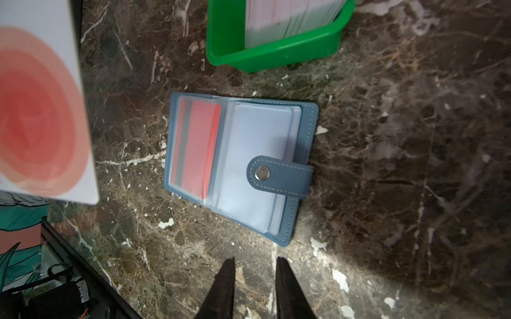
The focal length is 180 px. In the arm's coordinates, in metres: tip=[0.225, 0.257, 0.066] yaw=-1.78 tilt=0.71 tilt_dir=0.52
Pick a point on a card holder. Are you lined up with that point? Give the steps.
Card holder: at (224, 132)
Going straight down, the gripper lands at: (287, 236)
Error right in the image ~ -0.057 m
Error up in the image ~ 0.081 m
Image right, in the arm's axes = (cos(yaw), sin(yaw)) = (cos(-1.78), sin(-1.78)) = (-0.208, -0.978)
Image up, in the arm's axes = (-sin(yaw), cos(yaw)) = (0.978, -0.208)
Move = error right * image right + error up * image up = -0.057 * (-0.208, -0.978) + 0.081 * (0.978, -0.208) = (0.091, 0.039) m
Goal = tip + move = (0.225, 0.257) + (0.091, 0.039) = (0.316, 0.296) m
Distance to move = sqrt(0.091**2 + 0.039**2) = 0.099 m
Lined up (within 0.02 m)? 0.099 >= 0.02, so no
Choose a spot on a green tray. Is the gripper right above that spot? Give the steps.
Green tray: at (318, 43)
Going straight down, the gripper lands at: (287, 236)
Error right in the image ~ 0.029 m
Error up in the image ~ 0.117 m
Image right, in the arm's axes = (cos(yaw), sin(yaw)) = (cos(-1.78), sin(-1.78)) = (-0.208, -0.978)
Image up, in the arm's axes = (-sin(yaw), cos(yaw)) = (0.978, -0.208)
Move = error right * image right + error up * image up = 0.029 * (-0.208, -0.978) + 0.117 * (0.978, -0.208) = (0.108, -0.053) m
Goal = tip + move = (0.225, 0.257) + (0.108, -0.053) = (0.333, 0.204) m
Distance to move = sqrt(0.108**2 + (-0.053)**2) = 0.120 m
Lined up (within 0.02 m)? 0.120 >= 0.02, so no
